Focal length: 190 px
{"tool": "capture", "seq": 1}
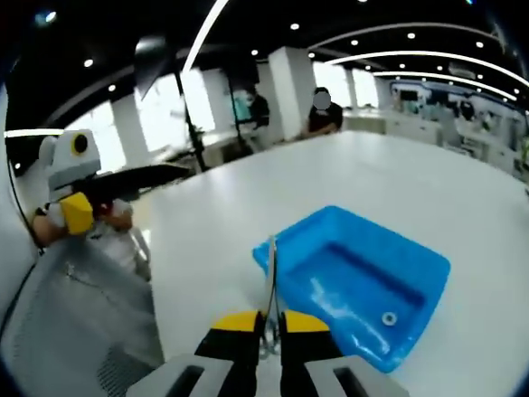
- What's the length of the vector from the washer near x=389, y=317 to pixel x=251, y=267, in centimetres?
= 18.0
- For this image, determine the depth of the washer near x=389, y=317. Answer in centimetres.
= 12.5
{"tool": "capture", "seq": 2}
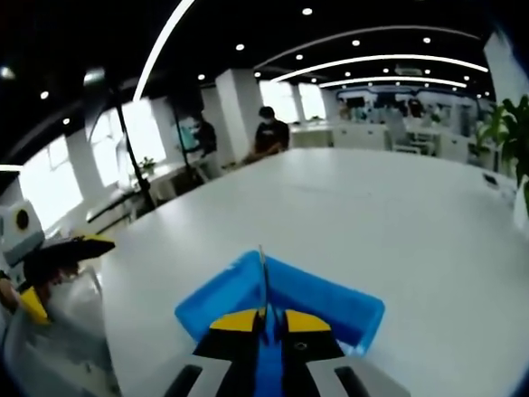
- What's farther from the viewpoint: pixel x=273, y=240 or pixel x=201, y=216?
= pixel x=201, y=216
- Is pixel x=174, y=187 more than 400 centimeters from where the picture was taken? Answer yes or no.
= No
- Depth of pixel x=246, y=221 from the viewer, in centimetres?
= 43.0
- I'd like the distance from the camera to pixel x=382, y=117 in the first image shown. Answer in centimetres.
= 224.5
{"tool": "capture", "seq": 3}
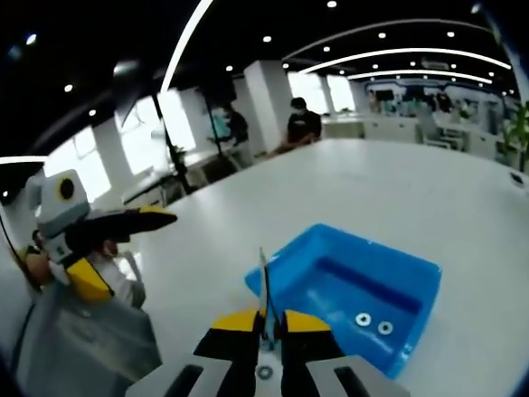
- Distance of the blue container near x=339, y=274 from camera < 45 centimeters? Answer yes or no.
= Yes
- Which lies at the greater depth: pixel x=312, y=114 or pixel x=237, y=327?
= pixel x=312, y=114
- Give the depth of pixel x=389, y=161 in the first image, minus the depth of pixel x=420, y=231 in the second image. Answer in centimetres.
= 26.0
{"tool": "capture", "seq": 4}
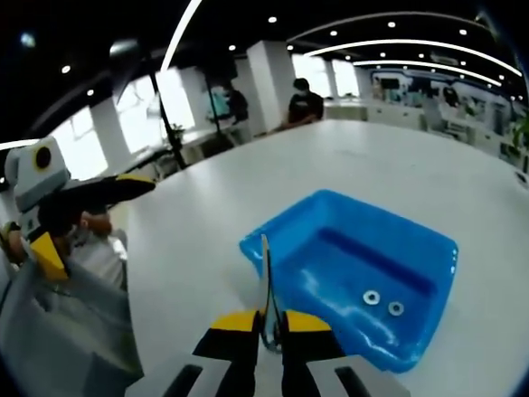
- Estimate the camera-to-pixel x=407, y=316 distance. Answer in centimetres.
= 10.5
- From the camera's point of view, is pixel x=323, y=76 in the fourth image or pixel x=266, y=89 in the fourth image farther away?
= pixel x=323, y=76 in the fourth image
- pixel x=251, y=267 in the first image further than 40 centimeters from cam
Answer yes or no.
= No
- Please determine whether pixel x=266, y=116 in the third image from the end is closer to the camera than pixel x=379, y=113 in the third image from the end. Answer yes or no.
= Yes
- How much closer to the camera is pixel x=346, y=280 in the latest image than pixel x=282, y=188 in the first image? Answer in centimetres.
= 29.1
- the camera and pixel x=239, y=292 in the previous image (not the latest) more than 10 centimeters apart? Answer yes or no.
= Yes
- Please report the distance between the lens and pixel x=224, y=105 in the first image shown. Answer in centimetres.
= 381.3
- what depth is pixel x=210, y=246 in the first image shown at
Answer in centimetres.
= 30.2
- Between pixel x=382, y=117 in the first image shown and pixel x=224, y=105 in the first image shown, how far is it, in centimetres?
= 315.9
